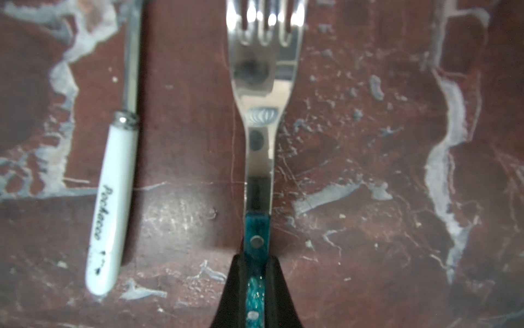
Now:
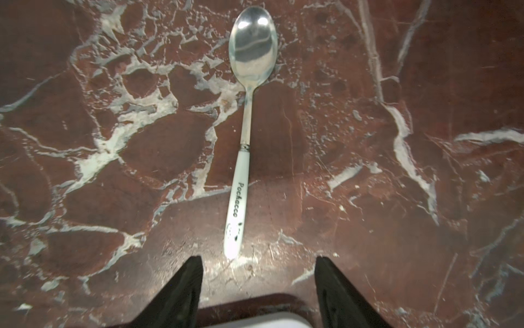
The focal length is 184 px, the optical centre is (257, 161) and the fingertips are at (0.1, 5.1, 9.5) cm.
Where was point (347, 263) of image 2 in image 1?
[301, 312]
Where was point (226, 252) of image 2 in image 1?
[90, 285]
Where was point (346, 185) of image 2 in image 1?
[325, 212]
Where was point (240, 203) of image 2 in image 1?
[107, 219]
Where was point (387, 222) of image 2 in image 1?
[375, 271]
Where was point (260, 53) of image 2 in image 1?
out of view
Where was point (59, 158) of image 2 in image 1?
out of view
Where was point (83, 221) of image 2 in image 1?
out of view
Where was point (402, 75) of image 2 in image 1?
[499, 11]
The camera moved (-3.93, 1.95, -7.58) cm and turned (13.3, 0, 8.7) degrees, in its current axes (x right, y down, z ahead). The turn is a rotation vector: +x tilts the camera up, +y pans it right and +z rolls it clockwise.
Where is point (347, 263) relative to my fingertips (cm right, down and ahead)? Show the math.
Match in image 1: (301, 312)
Lens distortion: small
With the camera's turn undone = (301, 312) rotated by (-13.3, 0, -8.7) degrees = (345, 390)
Parallax in y = 390 - 263 = 127 px
Pixels from centre = 390 - 161 = 229 px
Depth = (focal length × move down - pixels from centre × move ahead) / parallax = (184 × 1.95 - 229 × (-7.58)) / 127 = (358.8 - (-1735.82)) / 127 = 2094.62 / 127 = 16.5 cm
Right of the camera ≈ 8.1 cm
Down from the camera ≈ 8.5 cm
Offset = (right, down, depth) - fingertips = (8.1, 8.5, 16.5) - (0.1, 5.1, 9.5) = (8.0, 3.4, 7.0) cm
Between the fingers? no
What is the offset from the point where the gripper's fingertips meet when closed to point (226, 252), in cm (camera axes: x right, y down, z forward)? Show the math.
Match in image 1: (90, 285)
Lens distortion: small
With the camera's turn undone = (90, 285) rotated by (-13.3, 0, -8.7) degrees = (79, 393)
Parallax in x = 79 - 226 = -147 px
Pixels from centre = 79 - 257 = -178 px
Depth = (focal length × move right - pixels from centre × move ahead) / parallax = (184 × (-3.93) - (-178) × (-7.58)) / (-147) = (-723.12 - 1349.24) / (-147) = -2072.36 / (-147) = 14.1 cm
Right of the camera ≈ -2.4 cm
Down from the camera ≈ 6.5 cm
Offset = (right, down, depth) - fingertips = (-2.4, 6.5, 14.1) - (0.1, 5.1, 9.5) = (-2.5, 1.4, 4.6) cm
Between the fingers? no
